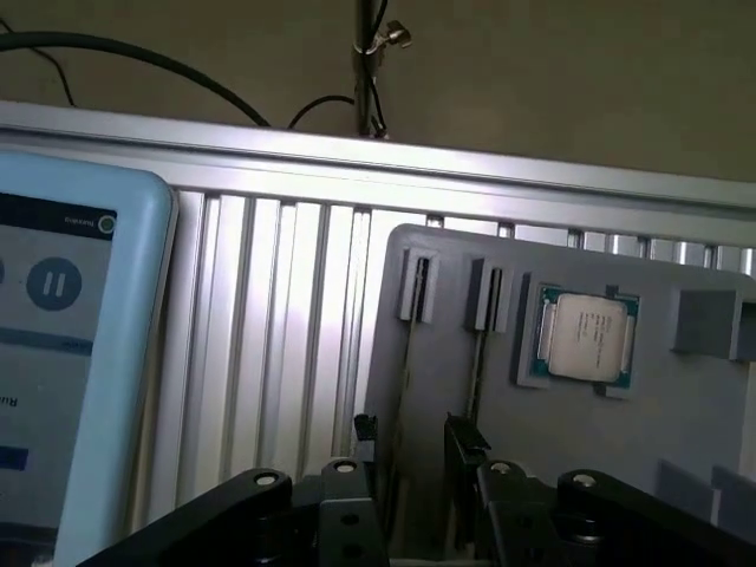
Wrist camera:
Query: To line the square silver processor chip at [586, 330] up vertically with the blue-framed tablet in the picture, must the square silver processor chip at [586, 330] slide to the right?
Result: No.
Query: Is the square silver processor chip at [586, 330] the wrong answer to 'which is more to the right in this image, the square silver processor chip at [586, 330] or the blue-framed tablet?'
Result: No.
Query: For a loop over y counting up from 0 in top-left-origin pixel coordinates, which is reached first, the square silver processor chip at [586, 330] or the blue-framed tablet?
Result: The blue-framed tablet.
